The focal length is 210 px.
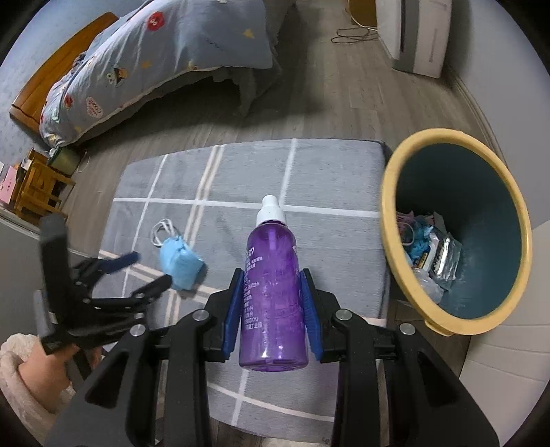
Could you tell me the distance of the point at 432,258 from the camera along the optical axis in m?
0.293

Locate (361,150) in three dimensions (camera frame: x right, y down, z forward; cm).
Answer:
(11.8, -9.9, 25.1)

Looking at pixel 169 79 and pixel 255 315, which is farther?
pixel 169 79

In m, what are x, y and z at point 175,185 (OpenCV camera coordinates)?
(-0.163, -0.068, 0.326)

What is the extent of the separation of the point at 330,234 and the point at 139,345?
211 mm

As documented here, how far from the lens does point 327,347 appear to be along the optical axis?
0.062 meters

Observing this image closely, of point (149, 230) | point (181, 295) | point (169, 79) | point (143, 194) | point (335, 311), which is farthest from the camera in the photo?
point (169, 79)

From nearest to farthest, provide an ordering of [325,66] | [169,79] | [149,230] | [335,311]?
[335,311] < [149,230] < [169,79] < [325,66]

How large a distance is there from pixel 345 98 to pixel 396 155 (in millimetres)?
524

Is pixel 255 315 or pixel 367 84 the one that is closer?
pixel 255 315

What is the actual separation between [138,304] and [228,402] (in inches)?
6.54

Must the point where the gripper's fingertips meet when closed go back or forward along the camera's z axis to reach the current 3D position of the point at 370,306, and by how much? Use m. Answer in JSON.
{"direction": "forward", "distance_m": 0.063}

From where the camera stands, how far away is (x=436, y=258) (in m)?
0.299

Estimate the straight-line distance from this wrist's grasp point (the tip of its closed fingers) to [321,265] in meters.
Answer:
0.108

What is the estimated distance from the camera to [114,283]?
0.302m

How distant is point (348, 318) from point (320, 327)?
1.1 centimetres

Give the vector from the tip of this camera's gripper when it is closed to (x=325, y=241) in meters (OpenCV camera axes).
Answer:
(0.058, -0.018, 0.101)

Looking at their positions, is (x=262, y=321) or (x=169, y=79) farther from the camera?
(x=169, y=79)

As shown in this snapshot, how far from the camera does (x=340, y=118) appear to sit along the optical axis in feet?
1.846

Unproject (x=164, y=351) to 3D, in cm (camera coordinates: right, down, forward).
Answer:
(-4.0, 4.7, 6.1)

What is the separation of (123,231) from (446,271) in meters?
0.617

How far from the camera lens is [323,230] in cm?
23.5

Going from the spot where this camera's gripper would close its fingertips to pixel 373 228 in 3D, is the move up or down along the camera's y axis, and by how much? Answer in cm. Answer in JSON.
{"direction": "up", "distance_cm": 3.4}

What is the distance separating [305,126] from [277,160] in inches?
14.83

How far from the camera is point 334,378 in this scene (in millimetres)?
176

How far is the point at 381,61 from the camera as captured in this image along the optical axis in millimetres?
623

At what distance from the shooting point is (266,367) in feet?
0.251
